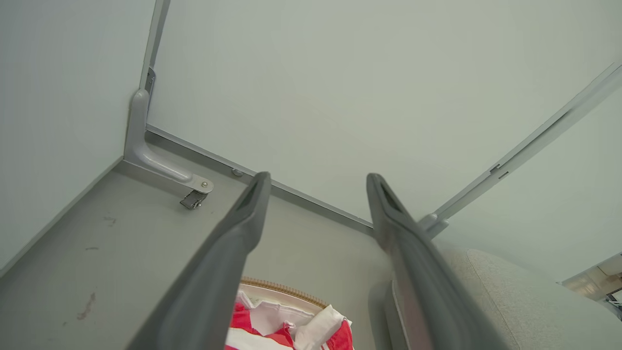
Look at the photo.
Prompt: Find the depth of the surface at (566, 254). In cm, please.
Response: 104 cm

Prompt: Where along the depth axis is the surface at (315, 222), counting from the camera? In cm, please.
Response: 84 cm

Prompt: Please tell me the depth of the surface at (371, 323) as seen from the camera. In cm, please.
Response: 66 cm

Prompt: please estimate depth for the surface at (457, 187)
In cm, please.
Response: 78 cm

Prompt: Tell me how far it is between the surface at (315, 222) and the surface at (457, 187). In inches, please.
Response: 19 in

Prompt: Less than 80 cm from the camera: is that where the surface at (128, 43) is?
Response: yes

